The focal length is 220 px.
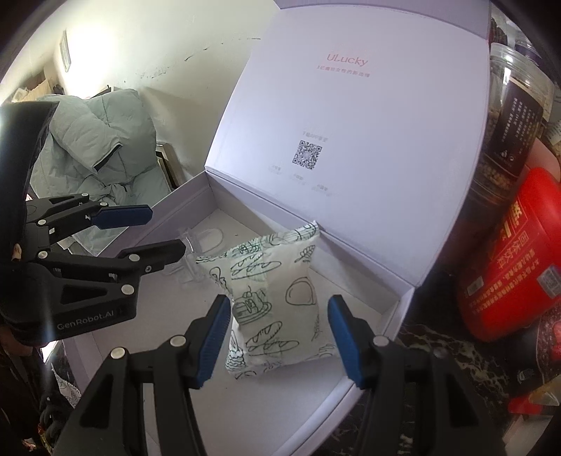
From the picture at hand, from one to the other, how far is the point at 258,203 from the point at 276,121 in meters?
0.07

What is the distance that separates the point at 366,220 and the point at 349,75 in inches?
4.36

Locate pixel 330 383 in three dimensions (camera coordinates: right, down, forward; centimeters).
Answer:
(3.8, 10.4, 13.2)

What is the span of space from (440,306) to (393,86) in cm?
19.4

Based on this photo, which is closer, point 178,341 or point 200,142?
point 178,341

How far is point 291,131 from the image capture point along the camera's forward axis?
151mm

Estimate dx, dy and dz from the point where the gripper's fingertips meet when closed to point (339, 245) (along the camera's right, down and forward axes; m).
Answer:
(0.041, -0.035, 0.017)

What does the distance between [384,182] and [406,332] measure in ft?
0.42

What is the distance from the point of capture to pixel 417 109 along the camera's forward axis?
98 millimetres

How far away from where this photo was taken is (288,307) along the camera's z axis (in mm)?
121

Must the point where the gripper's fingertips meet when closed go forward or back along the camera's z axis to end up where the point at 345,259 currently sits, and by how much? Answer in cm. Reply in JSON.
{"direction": "forward", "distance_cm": 2.1}

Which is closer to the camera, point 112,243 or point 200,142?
point 112,243

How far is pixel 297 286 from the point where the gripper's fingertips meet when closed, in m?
0.01

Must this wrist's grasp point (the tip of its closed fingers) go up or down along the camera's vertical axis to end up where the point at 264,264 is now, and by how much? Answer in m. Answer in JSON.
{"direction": "up", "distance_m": 0.023}

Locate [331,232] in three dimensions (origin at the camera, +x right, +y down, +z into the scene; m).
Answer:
(0.037, -0.007, 0.147)

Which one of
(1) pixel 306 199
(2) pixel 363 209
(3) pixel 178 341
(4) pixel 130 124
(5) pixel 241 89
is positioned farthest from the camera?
(4) pixel 130 124

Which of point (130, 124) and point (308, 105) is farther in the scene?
point (130, 124)

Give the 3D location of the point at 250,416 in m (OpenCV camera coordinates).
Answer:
(-0.021, 0.129, 0.121)

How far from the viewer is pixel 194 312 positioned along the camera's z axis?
0.17 meters

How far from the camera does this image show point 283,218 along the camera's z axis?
172 millimetres

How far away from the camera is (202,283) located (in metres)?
0.19

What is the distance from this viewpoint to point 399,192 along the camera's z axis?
116mm

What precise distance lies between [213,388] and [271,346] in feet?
0.24

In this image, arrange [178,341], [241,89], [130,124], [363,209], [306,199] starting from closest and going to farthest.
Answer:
[178,341], [363,209], [306,199], [241,89], [130,124]

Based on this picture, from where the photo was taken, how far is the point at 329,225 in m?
0.15

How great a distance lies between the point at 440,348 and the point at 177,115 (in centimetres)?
73.5

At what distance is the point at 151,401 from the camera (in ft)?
0.40
